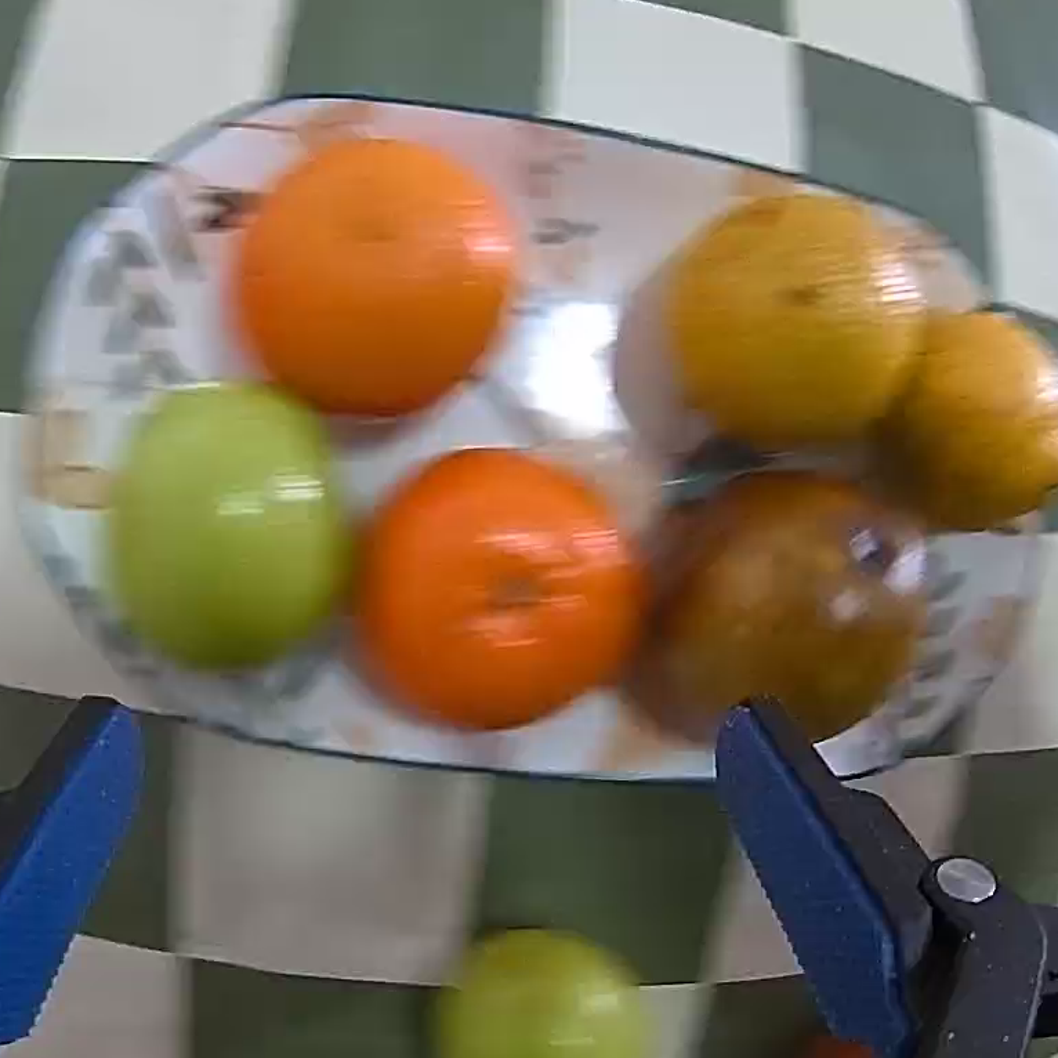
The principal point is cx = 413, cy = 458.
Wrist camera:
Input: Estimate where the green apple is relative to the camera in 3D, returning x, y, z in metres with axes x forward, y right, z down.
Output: 0.159, -0.037, 0.010
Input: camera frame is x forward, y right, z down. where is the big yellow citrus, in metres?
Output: 0.162, 0.076, -0.032
